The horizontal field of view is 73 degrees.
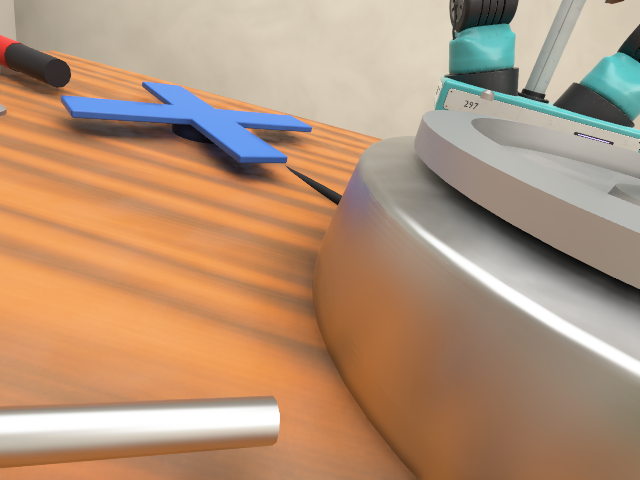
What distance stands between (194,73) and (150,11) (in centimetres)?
40.4

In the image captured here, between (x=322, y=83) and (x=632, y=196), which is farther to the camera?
(x=322, y=83)

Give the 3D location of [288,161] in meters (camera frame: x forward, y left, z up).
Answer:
(0.512, 0.037, 0.093)

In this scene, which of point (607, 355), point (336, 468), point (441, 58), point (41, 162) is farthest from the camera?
point (441, 58)

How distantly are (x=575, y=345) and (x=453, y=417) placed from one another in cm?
5.2

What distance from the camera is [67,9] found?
8.432 feet

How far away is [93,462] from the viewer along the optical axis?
0.150 m

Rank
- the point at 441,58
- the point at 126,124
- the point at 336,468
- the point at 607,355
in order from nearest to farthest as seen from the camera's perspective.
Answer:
the point at 607,355 → the point at 336,468 → the point at 126,124 → the point at 441,58

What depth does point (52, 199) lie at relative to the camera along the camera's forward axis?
0.304 meters

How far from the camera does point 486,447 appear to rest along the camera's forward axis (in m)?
0.152

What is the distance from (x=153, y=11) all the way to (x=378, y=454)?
290.1cm

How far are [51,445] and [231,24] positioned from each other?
8.959 ft

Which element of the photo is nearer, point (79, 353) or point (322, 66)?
point (79, 353)

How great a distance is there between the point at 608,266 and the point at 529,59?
2632mm

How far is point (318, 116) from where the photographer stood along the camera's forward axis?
263.2cm

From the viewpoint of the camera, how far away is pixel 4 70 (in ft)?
1.887

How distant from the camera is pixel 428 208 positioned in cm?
19.8

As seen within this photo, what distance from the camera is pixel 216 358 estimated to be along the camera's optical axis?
0.207 m

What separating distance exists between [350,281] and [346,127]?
8.285 feet

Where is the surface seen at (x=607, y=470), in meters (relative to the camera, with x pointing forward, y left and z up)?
(0.130, -0.087, -0.069)

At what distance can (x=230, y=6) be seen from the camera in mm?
2444

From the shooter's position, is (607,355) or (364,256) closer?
(607,355)

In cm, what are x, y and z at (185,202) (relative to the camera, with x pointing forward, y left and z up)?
(34.9, 10.9, 3.0)
